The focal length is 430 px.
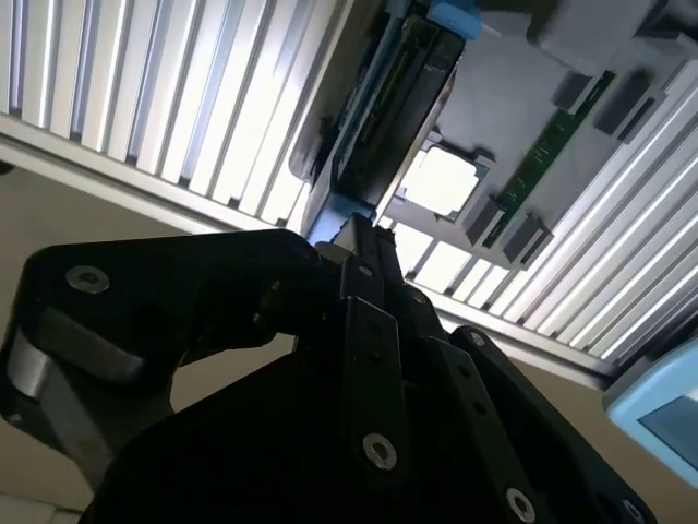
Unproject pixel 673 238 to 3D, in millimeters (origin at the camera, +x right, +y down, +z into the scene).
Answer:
(270, -23, 355)

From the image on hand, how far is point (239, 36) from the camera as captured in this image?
27.6 cm

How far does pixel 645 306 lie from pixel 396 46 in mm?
366

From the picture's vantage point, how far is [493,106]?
0.292 metres

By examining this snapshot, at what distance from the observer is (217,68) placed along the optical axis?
286mm

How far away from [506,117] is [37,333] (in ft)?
0.986

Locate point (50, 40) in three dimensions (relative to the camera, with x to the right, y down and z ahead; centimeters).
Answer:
(-19.5, -14.6, 27.8)

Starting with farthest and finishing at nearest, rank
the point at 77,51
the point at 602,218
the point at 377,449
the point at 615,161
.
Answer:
1. the point at 602,218
2. the point at 615,161
3. the point at 77,51
4. the point at 377,449

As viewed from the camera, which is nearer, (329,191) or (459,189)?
(329,191)

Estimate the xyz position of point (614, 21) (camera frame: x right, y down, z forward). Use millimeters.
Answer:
(91, -84, 147)

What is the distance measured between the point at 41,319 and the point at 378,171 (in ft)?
0.404

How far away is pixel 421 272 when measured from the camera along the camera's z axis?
14.67 inches

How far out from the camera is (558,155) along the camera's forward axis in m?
0.280

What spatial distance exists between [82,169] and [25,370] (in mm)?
319

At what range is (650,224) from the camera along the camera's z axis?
1.137 ft

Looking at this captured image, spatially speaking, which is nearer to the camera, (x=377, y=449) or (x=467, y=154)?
(x=377, y=449)

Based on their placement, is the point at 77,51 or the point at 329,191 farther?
the point at 77,51

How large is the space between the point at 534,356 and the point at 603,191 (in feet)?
0.572

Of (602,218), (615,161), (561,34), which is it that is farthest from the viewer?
(602,218)

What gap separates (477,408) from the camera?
8.2cm

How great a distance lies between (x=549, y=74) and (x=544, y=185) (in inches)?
3.08

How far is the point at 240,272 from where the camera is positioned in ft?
0.297

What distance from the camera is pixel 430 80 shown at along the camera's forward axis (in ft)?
0.480
